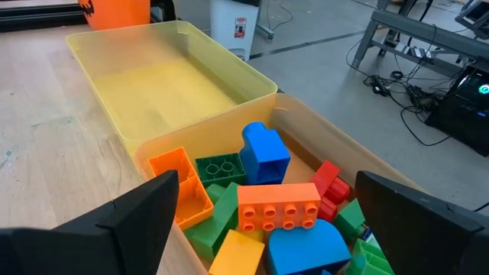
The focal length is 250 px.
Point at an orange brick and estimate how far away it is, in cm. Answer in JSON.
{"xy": [277, 205], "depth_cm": 18.8}
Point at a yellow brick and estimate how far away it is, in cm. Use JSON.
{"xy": [237, 260], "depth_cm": 18.7}
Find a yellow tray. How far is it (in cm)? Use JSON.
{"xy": [169, 79], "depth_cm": 40.5}
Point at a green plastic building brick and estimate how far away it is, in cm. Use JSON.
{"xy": [348, 221], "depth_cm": 22.3}
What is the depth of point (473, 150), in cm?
170.4
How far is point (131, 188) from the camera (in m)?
0.255
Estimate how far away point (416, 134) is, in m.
1.785
